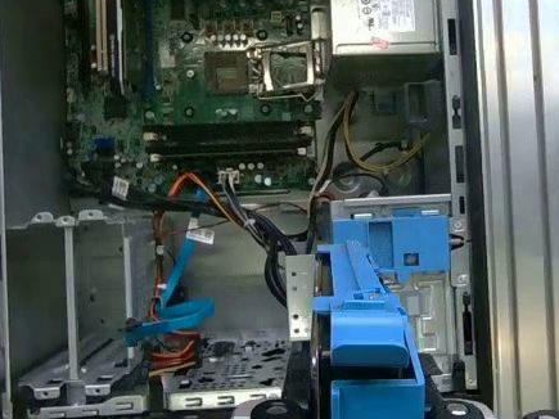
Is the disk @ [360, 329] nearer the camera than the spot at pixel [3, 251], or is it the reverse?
disk @ [360, 329]
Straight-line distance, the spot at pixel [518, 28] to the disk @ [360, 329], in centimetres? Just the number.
51.0
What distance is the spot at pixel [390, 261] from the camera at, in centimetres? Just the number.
35.6
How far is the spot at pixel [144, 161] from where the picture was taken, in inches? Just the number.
20.1
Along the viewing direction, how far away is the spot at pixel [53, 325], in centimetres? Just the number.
47.4
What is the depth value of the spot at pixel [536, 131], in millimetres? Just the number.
517
